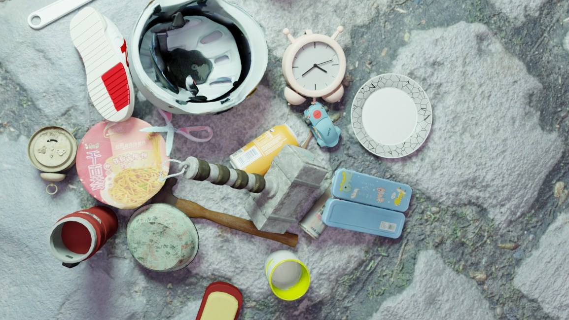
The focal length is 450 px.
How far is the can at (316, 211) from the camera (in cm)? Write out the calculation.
Opposite edges: (331, 185), (299, 226)
Actual span ~ 11.3 cm
Span in pixels = sqrt((331 - 299)**2 + (226 - 185)**2) = 52 px
Distance from the camera = focal length * actual span / span in pixels = 450 * 11.3 / 52 = 97.8 cm
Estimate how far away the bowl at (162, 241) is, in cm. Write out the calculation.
Opposite edges: (126, 238), (199, 238)
Actual span ~ 14.7 cm
Span in pixels = 199 - 126 = 73 px
Distance from the camera = focal length * actual span / span in pixels = 450 * 14.7 / 73 = 90.6 cm
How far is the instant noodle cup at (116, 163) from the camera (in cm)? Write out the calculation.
Opposite edges: (75, 163), (169, 163)
Actual span ~ 19.1 cm
Span in pixels = 169 - 75 = 94 px
Distance from the camera = focal length * actual span / span in pixels = 450 * 19.1 / 94 = 91.4 cm
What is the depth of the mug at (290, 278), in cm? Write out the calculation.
Opposite edges: (286, 250), (286, 300)
Actual span ~ 10.6 cm
Span in pixels = 300 - 250 = 50 px
Distance from the camera = focal length * actual span / span in pixels = 450 * 10.6 / 50 = 95.4 cm
